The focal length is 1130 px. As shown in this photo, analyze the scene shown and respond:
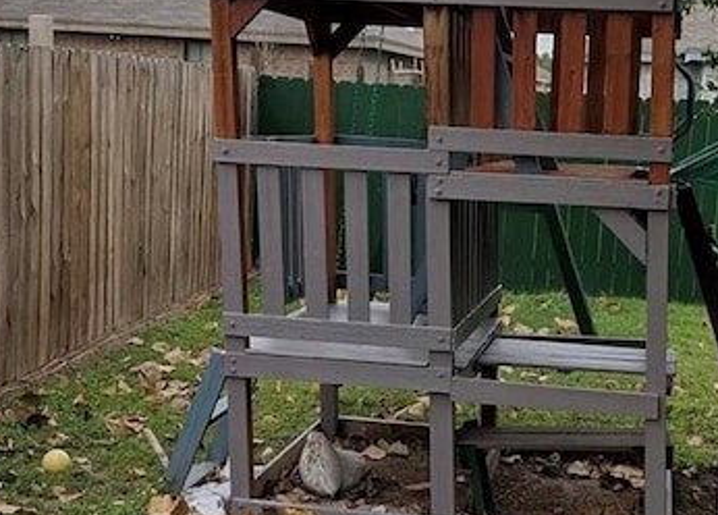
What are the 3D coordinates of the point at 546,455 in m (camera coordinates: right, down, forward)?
(0.88, 0.93, 5.22)

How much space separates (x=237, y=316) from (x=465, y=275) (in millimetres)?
951

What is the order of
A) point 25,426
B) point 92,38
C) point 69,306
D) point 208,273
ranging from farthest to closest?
point 92,38, point 208,273, point 69,306, point 25,426

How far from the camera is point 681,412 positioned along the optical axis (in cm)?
599

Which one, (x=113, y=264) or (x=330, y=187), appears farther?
(x=113, y=264)

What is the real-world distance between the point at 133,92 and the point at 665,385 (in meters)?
4.94

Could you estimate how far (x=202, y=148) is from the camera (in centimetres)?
955

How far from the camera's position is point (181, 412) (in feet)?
19.0

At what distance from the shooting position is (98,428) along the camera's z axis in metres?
5.43

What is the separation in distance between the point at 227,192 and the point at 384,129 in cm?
684

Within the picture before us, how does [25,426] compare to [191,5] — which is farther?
[191,5]

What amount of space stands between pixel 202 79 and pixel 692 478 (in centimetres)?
580

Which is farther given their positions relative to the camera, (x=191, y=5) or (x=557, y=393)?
(x=191, y=5)

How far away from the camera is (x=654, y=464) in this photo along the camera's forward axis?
399 cm

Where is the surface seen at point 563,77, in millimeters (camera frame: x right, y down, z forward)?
(729, -641, 3996)

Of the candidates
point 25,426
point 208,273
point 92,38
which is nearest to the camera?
point 25,426

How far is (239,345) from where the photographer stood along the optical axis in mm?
4374

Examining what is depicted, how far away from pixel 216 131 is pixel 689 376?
12.6 ft

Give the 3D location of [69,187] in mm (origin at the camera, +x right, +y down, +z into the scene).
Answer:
(-1687, -405, 6837)

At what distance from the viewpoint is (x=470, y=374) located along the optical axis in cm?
471

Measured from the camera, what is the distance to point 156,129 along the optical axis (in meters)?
8.38

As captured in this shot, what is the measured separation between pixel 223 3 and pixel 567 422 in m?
2.84

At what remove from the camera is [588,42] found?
4.28 meters
